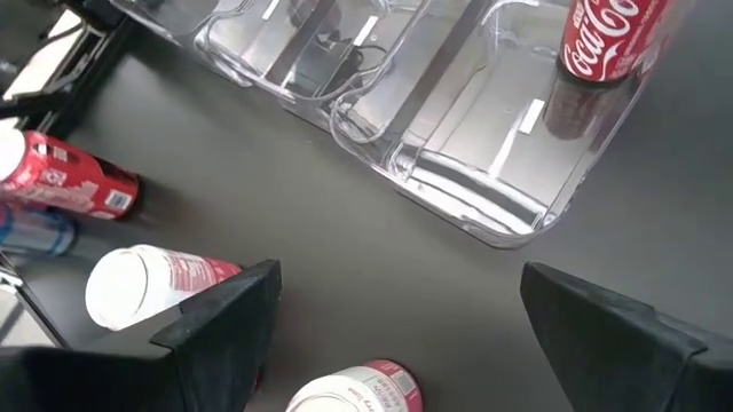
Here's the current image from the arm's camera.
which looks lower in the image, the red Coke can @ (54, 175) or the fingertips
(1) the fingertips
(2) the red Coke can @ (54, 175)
1
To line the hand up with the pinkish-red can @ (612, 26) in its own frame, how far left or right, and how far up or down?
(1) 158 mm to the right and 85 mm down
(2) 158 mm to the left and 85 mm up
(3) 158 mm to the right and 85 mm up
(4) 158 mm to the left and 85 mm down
3
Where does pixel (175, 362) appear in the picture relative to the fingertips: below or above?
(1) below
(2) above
1
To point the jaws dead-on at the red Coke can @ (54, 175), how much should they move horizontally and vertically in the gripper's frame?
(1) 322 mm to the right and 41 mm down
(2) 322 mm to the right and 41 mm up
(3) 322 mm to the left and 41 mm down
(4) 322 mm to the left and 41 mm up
3
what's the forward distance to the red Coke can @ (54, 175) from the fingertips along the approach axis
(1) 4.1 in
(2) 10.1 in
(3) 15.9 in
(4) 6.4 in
2
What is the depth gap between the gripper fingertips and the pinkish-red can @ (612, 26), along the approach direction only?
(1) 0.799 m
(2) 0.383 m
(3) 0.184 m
3
